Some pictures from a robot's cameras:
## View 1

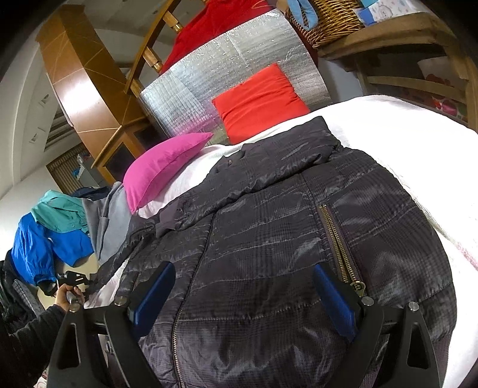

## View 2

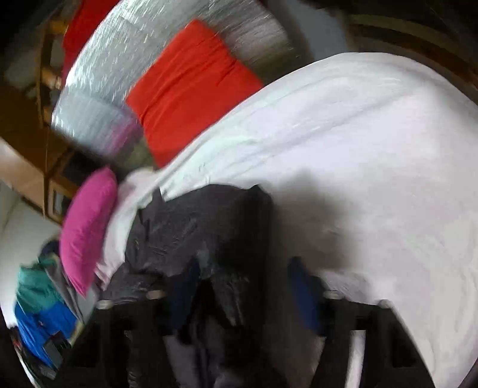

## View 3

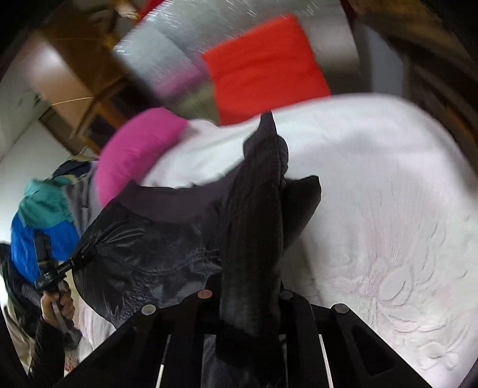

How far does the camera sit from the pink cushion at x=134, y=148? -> Roughly 0.423 meters.
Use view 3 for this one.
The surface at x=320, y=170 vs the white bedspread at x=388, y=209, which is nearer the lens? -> The white bedspread at x=388, y=209.
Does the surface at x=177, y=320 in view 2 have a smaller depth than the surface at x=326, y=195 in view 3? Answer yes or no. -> Yes.
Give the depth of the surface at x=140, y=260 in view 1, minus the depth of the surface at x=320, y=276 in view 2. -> 0.216 meters.
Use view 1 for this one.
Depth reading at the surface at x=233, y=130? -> Roughly 0.781 meters.
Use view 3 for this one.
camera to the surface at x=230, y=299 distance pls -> Roughly 0.076 meters.
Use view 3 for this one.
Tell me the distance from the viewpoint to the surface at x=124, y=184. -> Roughly 0.456 meters.
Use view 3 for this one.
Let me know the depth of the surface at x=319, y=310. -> Roughly 0.072 meters.
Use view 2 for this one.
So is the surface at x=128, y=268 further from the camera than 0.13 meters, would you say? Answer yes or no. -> Yes.
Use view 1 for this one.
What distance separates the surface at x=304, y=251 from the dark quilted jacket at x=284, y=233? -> Roughly 0.037 meters.
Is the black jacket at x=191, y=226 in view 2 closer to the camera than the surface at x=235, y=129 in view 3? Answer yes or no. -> Yes.
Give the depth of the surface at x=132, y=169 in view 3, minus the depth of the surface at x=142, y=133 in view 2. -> -0.228 meters.
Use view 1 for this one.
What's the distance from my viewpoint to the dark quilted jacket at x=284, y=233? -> Roughly 0.192 meters.
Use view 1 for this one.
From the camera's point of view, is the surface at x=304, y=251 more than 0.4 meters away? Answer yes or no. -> No.
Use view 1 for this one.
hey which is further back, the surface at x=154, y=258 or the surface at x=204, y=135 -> The surface at x=204, y=135.
